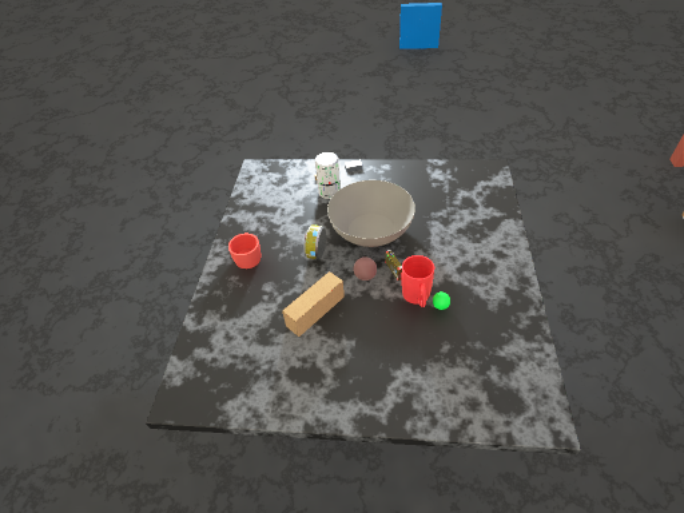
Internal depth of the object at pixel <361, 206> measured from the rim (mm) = 78
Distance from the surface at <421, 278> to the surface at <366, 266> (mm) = 145
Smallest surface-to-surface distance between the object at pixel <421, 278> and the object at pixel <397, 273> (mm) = 16
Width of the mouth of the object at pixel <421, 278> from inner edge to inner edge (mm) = 66
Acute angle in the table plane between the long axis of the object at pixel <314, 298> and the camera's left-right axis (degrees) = 47
